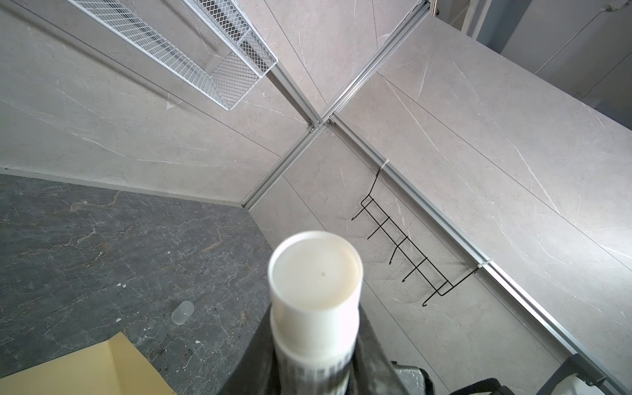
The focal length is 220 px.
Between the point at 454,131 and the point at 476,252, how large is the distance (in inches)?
13.37

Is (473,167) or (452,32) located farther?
(452,32)

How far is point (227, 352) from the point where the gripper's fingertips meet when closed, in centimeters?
41.7

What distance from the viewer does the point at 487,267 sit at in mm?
580

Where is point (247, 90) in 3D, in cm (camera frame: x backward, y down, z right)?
(-40.5, -16.6, -12.6)

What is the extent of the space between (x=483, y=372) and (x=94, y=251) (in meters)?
0.891

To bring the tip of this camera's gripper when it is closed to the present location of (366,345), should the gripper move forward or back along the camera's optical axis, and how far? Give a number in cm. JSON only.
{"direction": "back", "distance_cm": 2.5}

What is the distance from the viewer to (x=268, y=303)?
0.575 m

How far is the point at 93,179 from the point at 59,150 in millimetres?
79

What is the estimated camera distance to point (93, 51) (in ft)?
1.095

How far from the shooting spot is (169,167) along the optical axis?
0.554 meters

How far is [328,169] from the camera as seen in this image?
2.689 ft

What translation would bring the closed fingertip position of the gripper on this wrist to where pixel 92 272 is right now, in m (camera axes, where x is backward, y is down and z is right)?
(-0.237, 0.069, -0.335)

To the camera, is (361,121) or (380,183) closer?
(380,183)

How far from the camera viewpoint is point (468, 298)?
60.5 cm

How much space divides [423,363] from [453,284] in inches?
8.96

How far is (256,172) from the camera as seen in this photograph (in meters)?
0.816

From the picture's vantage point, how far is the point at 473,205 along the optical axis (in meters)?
0.637

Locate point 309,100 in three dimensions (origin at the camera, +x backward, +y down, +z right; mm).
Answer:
(-735, -268, -20)

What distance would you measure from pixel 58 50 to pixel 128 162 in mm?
217

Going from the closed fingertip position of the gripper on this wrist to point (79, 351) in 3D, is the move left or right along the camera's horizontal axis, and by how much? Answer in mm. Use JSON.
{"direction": "left", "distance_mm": 285}

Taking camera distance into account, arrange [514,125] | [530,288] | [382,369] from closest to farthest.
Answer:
[382,369]
[530,288]
[514,125]

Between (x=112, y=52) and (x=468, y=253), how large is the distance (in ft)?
2.844

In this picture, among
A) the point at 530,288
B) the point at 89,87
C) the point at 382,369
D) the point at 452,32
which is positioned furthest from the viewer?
the point at 452,32

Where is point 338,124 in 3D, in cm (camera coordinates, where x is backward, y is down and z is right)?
(-80.3, -21.3, 8.2)

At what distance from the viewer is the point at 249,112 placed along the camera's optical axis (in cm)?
60.6

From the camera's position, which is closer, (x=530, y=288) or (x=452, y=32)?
(x=530, y=288)
